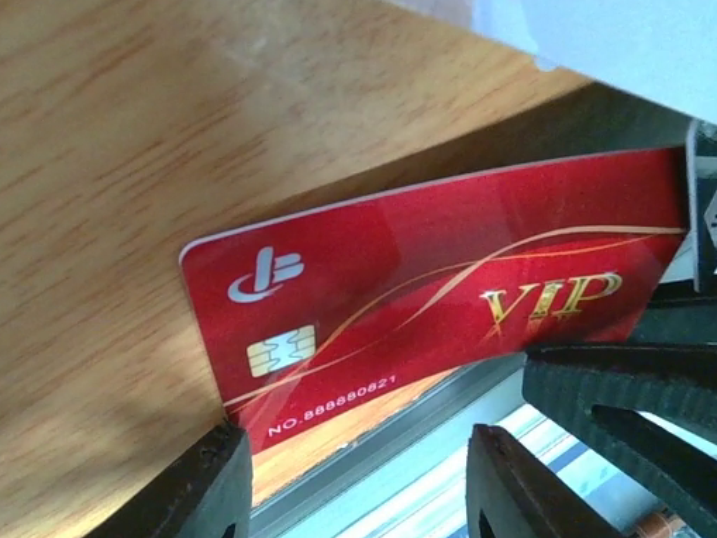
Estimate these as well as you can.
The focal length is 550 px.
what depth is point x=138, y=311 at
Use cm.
6.8cm
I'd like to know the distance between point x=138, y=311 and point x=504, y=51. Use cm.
5.7cm
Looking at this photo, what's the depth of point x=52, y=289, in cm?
6.0cm
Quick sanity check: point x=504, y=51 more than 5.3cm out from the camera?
yes
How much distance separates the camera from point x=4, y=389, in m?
0.065m
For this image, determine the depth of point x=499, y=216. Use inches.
3.3in
